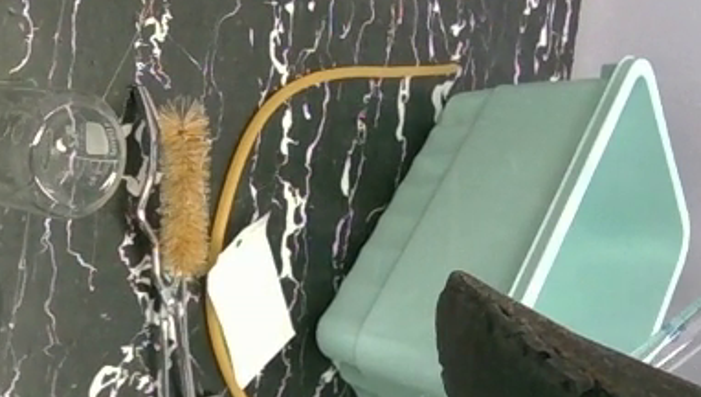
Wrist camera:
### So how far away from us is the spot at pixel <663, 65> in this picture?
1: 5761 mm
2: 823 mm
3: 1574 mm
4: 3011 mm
2: 823 mm

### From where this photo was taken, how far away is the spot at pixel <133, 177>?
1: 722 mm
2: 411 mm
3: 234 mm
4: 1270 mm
2: 411 mm

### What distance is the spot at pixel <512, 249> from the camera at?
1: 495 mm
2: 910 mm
1: 495 mm

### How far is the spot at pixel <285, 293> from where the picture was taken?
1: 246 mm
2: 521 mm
2: 521 mm

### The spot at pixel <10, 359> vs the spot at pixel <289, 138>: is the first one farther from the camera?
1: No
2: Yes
1: No

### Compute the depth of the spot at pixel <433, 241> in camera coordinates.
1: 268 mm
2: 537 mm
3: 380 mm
2: 537 mm

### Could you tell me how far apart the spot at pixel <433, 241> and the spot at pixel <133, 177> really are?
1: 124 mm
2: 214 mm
2: 214 mm

